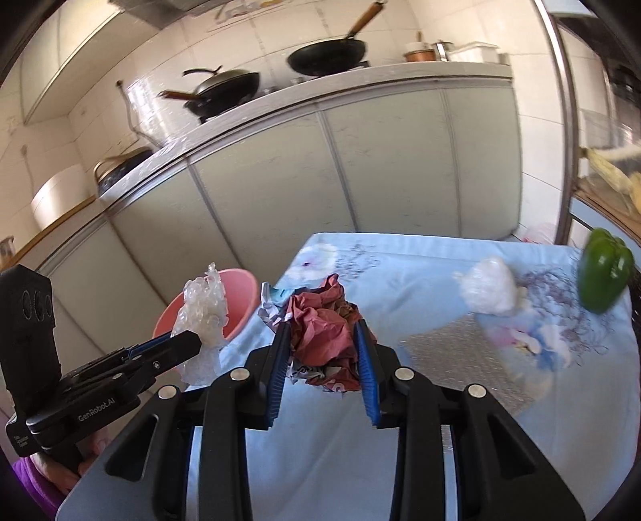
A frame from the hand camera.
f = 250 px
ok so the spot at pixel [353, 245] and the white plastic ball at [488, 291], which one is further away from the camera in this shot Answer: spot at pixel [353, 245]
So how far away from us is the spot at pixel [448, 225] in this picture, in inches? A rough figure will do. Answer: 32
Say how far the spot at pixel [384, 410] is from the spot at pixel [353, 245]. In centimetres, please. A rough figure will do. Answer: 33
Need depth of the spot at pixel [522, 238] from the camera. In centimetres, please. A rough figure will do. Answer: 86
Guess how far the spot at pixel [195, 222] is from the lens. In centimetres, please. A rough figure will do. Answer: 68
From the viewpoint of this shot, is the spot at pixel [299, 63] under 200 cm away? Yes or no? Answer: Yes.
